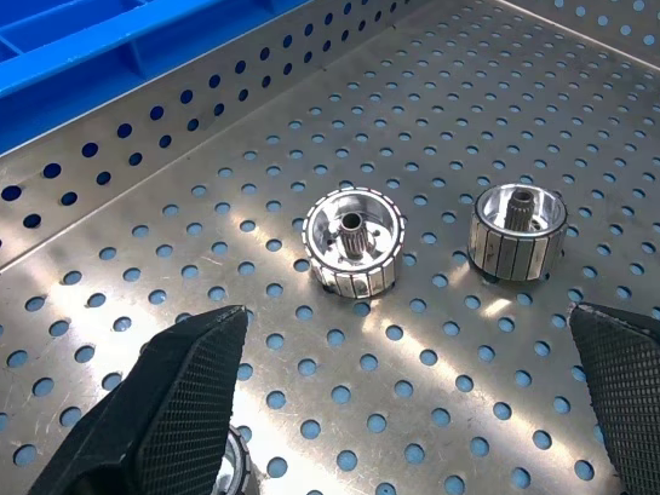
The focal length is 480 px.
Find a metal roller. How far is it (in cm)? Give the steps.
Location: (518, 218)
Opposite edges: (472, 224), (562, 239)
Size in the image = √((562 − 472)² + (239 − 224)²) = 91 px
Actual size ≈ 3.5 cm
Distance = focal length × actual size / size in the image = 480 × 3.5 / 91 = 18.5 cm
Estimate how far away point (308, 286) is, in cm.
19.2
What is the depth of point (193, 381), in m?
0.073
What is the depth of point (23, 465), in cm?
14.5
